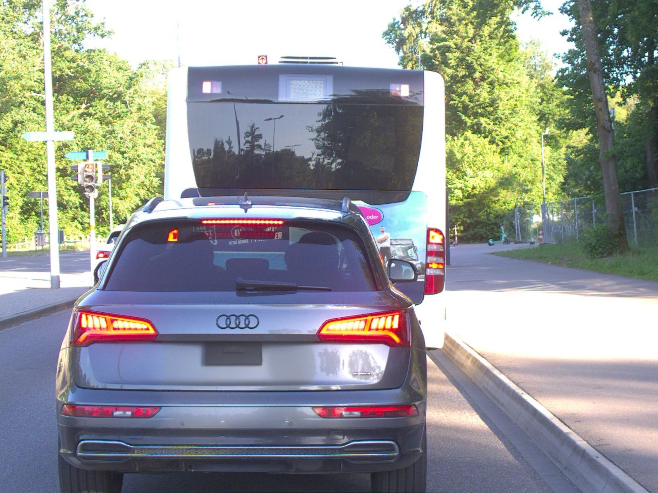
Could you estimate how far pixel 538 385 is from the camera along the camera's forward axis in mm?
11620

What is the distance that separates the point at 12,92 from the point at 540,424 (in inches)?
2449

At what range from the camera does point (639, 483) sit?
7313 millimetres

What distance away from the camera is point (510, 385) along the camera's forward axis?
12.0 meters

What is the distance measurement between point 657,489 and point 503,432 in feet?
9.93

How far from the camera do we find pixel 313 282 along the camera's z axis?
6.62m

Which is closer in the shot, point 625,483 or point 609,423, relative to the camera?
point 625,483

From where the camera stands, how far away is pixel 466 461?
9.12 meters

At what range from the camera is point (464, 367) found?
48.9 ft

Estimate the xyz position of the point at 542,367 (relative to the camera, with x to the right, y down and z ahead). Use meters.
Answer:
(1.96, 1.11, 12.91)

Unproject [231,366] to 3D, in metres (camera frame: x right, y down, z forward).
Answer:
(-0.45, 0.56, 6.56)

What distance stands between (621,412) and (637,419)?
385mm

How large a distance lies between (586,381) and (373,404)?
5.64 m

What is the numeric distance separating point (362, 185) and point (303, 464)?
6.04 metres

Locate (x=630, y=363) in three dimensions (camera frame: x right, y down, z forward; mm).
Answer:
(2775, 1074, 12978)

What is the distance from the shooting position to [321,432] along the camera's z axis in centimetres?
647

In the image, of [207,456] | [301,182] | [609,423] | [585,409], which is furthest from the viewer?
[301,182]

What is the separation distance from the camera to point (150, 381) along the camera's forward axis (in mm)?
6555

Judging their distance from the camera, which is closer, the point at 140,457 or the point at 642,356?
the point at 140,457

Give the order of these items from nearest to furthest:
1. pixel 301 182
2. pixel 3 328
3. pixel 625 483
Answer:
1. pixel 625 483
2. pixel 301 182
3. pixel 3 328

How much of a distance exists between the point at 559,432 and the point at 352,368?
323 cm

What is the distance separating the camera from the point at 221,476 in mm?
6637

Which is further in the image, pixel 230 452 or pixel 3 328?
pixel 3 328
